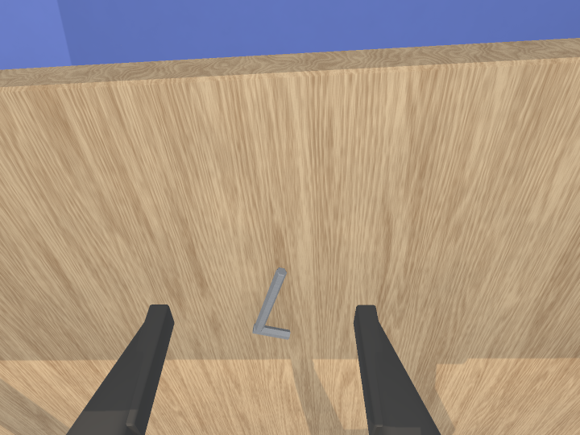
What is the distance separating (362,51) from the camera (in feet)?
0.671

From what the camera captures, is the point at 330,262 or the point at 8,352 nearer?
the point at 330,262

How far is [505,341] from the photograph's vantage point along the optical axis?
0.332 metres

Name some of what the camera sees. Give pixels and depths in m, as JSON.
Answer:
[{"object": "hex key", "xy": [267, 308], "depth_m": 0.301}]

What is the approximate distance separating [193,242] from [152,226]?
2.8 centimetres

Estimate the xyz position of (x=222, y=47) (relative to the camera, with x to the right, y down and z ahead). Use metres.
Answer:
(-0.155, -0.390, 0.905)

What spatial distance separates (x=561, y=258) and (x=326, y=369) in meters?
0.217

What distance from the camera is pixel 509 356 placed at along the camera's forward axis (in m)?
0.347

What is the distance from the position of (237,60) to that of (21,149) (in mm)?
132

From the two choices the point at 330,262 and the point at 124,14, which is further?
the point at 124,14

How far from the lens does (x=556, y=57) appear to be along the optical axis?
0.182m

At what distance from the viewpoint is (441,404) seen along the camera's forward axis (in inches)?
16.28

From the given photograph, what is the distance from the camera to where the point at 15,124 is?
21.1 centimetres

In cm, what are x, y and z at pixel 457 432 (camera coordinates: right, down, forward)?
(19.6, 25.2, 46.0)

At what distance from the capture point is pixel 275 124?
206mm

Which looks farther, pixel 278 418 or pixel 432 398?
pixel 278 418

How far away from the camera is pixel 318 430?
468 millimetres

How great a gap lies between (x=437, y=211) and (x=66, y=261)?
0.257 m
